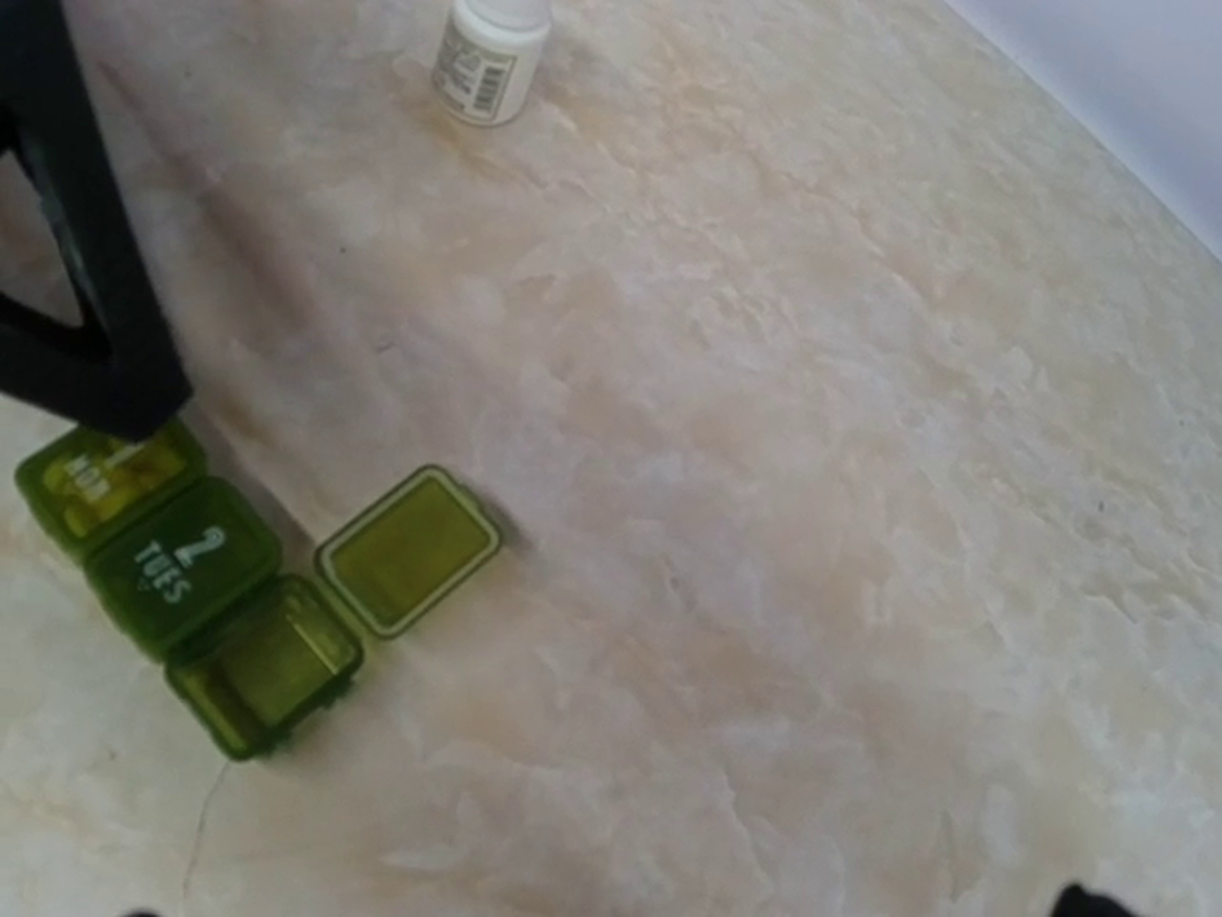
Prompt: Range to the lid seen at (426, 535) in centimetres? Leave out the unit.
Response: 24.2

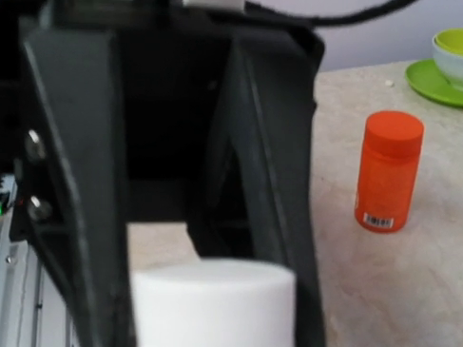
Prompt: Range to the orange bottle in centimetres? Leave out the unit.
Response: 39.1

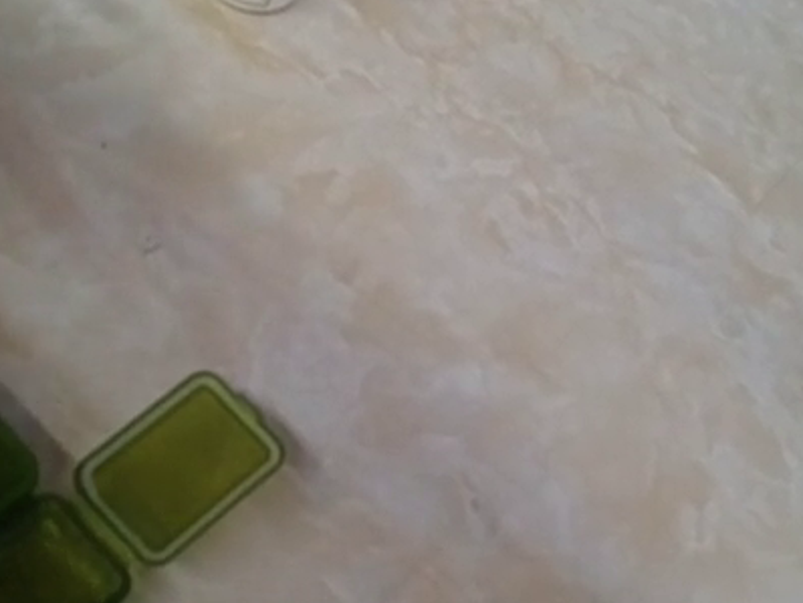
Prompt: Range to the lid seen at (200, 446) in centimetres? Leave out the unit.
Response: 22.3

